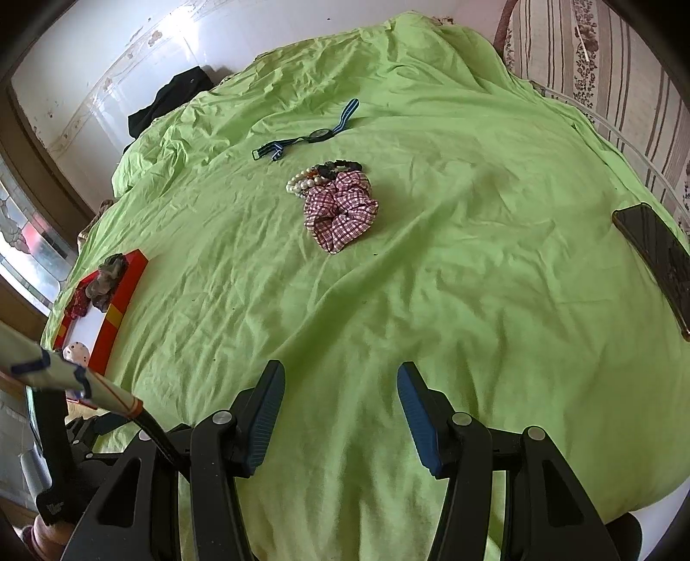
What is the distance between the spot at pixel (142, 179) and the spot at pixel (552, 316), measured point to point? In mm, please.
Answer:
around 837mm
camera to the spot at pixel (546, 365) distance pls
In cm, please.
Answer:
around 12cm
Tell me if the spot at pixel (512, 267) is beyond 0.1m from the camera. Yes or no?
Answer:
yes
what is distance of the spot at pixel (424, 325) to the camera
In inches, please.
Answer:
around 7in
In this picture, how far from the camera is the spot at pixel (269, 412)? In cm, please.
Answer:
around 8cm
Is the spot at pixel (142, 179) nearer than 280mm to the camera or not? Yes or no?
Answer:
no
